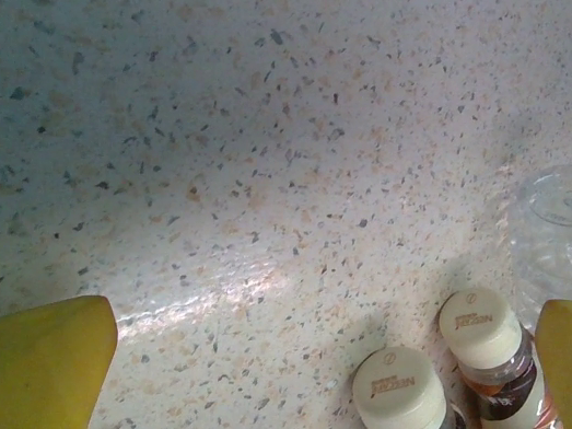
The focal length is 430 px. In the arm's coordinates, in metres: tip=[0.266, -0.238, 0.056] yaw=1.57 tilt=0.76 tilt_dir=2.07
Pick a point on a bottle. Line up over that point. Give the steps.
Bottle: at (397, 385)
Going straight down, the gripper lands at: (230, 264)
Gap right in the picture: about 0.053 m
Gap up in the picture: about -0.052 m
Picture right, in the arm's axes = (cos(yaw), sin(yaw)) = (cos(1.57), sin(1.57)) = (0.001, 1.000)
Picture up, in the arm's axes = (-sin(yaw), cos(yaw)) = (-1.000, 0.001)
Move = gap right * picture right + gap up * picture up = 0.053 * (0.001, 1.000) + (-0.052) * (-1.000, 0.001) = (0.052, 0.053) m
Goal = tip + move = (0.266, -0.238) + (0.052, 0.053) = (0.318, -0.185) m
Length of the move = sqrt(0.052^2 + 0.053^2) = 0.074 m
Lined up to begin with (within 0.02 m)? 0.074 >= 0.02, so no
